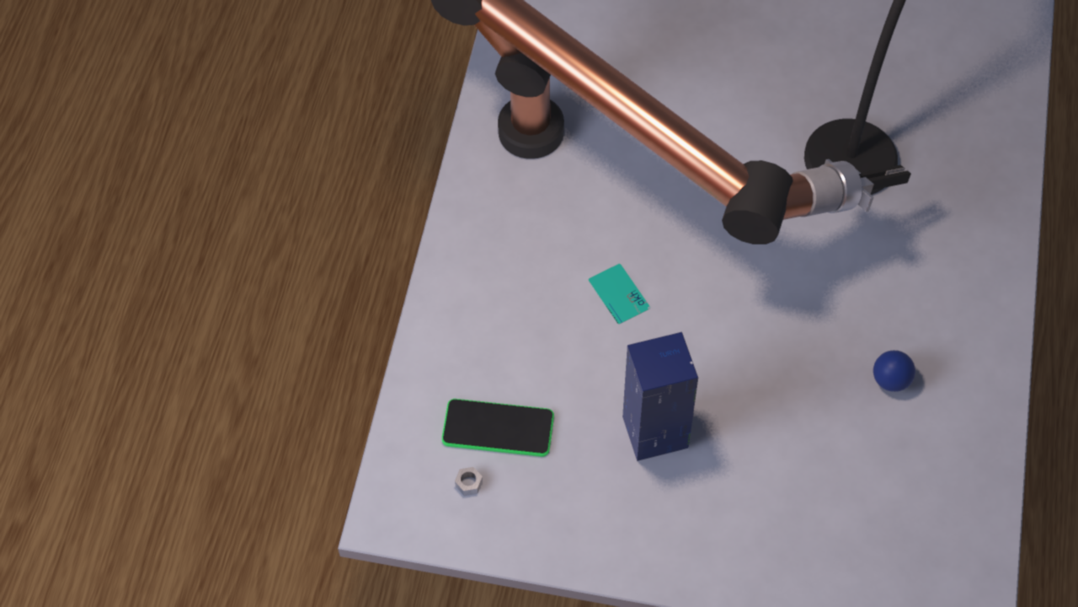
Question: Let me know the depth of the phone seen at [498, 427]. Round it.
Answer: about 2.4 metres

Question: At what distance from the camera does the box seen at [659, 395] appear? Round it.
Answer: about 2.2 metres

Question: Estimate the distance from the camera to pixel [564, 99]. Round it.
Answer: about 2.7 metres

Question: Distance, the box seen at [659, 395] to pixel [920, 267]? Round it.
Answer: about 0.5 metres

Question: Quick one: depth of the nut seen at [468, 474]? Round it.
Answer: about 2.4 metres

Question: Report the depth value at the ball seen at [893, 371]. Round it.
Answer: about 2.4 metres

Question: Find out if pixel [920, 267] is farther than 6 metres from the camera
(Y/N)
Answer: N

Question: Would you say pixel [372, 381] is behind pixel [525, 419], depth-wise, from the camera's view? (Y/N)
Answer: Y

